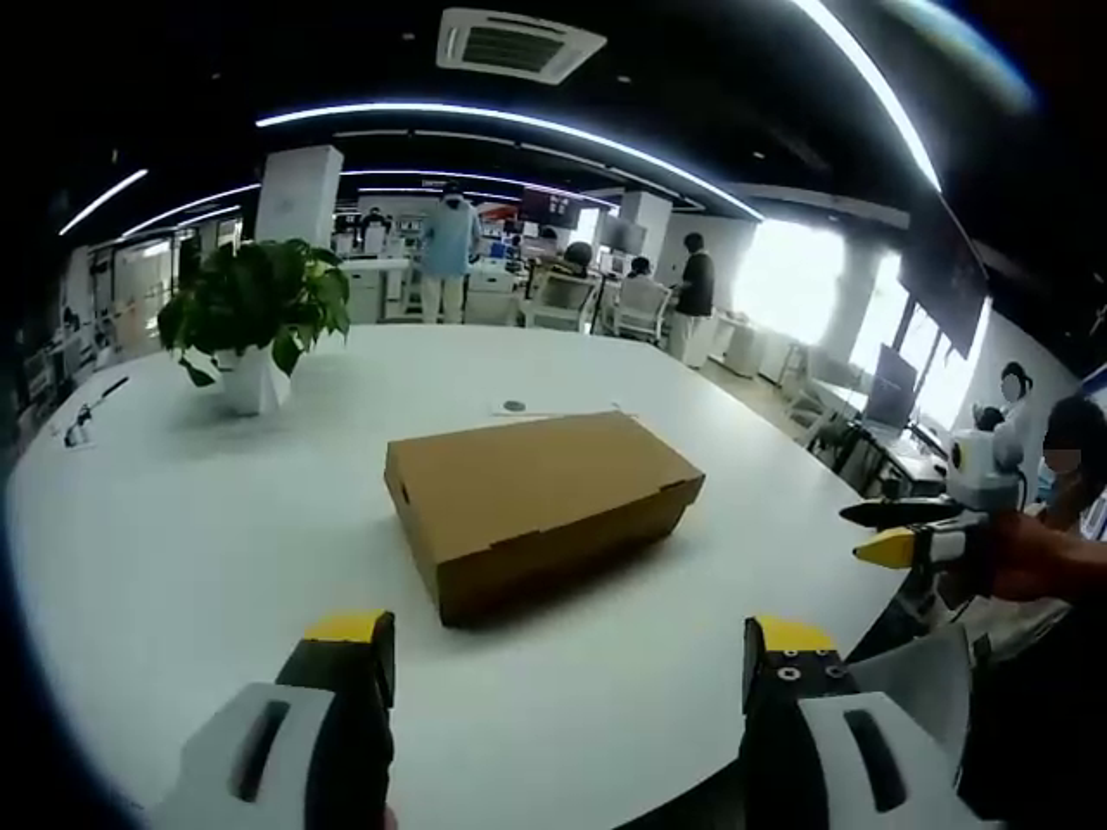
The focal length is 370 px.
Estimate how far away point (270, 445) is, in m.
0.400
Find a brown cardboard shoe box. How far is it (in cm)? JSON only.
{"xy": [540, 505], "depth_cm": 29.1}
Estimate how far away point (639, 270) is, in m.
3.121
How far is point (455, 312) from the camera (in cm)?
266.4
